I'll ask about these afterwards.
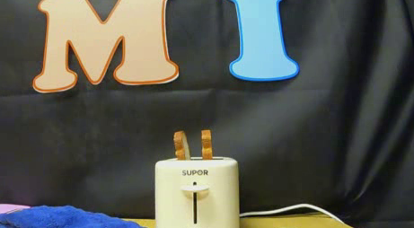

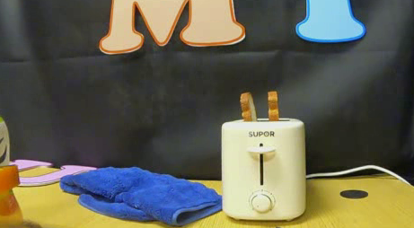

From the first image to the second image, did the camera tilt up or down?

Down

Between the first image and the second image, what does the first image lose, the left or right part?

Left

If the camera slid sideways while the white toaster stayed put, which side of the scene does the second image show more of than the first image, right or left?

Left

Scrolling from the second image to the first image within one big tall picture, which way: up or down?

Up

